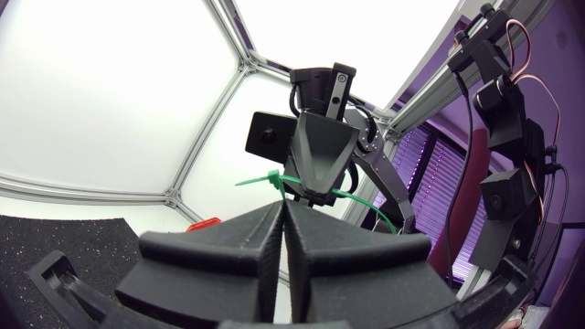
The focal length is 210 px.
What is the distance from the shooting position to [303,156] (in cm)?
12.1

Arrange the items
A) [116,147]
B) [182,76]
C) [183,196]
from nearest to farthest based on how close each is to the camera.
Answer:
[116,147] < [182,76] < [183,196]

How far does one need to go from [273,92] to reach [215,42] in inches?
13.39

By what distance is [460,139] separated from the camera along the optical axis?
194.5 centimetres

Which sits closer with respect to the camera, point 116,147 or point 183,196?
point 116,147

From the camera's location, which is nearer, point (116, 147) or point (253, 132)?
point (253, 132)

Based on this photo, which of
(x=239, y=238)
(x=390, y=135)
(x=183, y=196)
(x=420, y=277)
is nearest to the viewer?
(x=420, y=277)

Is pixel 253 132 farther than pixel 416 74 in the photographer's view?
No

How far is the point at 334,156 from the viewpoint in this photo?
0.15 meters

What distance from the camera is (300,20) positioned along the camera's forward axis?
1.710 feet

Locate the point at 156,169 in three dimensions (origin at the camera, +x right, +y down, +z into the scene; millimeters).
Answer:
(-517, 83, 728)

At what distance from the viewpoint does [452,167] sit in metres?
2.18

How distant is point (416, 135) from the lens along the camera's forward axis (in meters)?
2.35

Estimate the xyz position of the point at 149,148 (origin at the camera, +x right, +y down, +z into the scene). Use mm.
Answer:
(-492, -3, 645)

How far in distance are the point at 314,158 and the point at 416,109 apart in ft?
1.88

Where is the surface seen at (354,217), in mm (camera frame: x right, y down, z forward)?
(268, 259, 730)

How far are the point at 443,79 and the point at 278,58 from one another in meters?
0.62

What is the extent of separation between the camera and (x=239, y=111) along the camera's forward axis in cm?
90.5

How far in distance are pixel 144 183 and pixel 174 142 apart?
0.21 metres

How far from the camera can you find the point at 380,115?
77.3 centimetres

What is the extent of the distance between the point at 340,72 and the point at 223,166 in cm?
78.6

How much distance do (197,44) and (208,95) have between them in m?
0.25

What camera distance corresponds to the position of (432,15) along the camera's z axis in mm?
271
